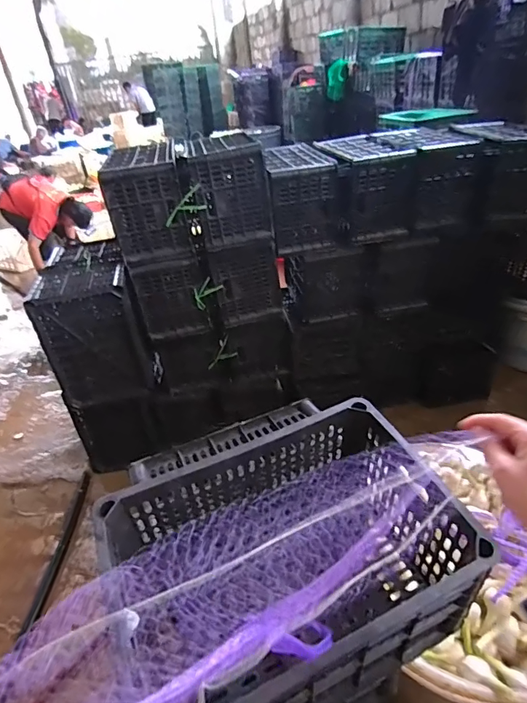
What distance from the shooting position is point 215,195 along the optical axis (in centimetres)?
132.0

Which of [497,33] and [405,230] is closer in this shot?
[405,230]

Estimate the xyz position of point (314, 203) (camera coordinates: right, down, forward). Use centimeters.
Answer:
(16.7, -48.9, 144.8)

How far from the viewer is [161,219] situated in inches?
53.19

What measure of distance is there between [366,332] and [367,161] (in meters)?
0.644

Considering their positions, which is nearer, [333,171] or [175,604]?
[175,604]

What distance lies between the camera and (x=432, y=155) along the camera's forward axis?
145.7 centimetres

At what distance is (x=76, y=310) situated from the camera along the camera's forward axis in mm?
1369

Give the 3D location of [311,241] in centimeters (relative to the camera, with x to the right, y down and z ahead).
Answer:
(16.5, -37.8, 151.3)

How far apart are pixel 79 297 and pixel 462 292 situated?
141.7 cm

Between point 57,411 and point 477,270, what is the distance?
6.919 ft

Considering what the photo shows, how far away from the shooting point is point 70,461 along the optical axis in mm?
1976

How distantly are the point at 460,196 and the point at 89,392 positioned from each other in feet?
4.880

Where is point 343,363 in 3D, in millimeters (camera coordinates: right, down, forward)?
(322, 49, 1773)

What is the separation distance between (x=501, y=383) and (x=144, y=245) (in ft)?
5.319

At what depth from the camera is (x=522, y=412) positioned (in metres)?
1.823

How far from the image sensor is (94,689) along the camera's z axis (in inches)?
11.57

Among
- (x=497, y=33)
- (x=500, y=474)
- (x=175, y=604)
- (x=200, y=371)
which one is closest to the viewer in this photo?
(x=175, y=604)

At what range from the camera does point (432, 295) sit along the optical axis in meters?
1.787

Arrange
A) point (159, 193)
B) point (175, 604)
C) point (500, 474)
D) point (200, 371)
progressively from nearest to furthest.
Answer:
point (175, 604) < point (500, 474) < point (159, 193) < point (200, 371)

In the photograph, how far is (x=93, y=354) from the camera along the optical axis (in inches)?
58.70

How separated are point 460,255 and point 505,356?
0.566 metres

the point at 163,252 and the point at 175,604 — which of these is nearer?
the point at 175,604
